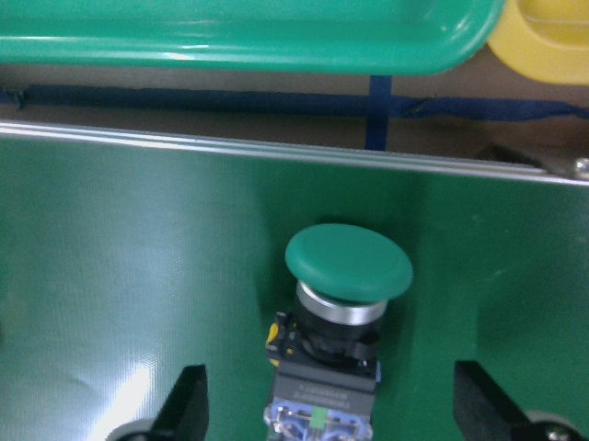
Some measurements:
What's the camera depth reading for the surface at 17,319? Round it.

About 18 cm

What's the camera depth reading for the green tray seen at 230,41? Round it.

About 17 cm

What's the camera depth reading for the surface at 165,250? Round it.

About 16 cm

What's the camera depth reading for the surface at 428,391? Round it.

About 16 cm

What's the camera depth reading for the surface at 520,419? Round it.

About 11 cm

What's the camera depth reading for the surface at 231,50? Round it.

About 17 cm

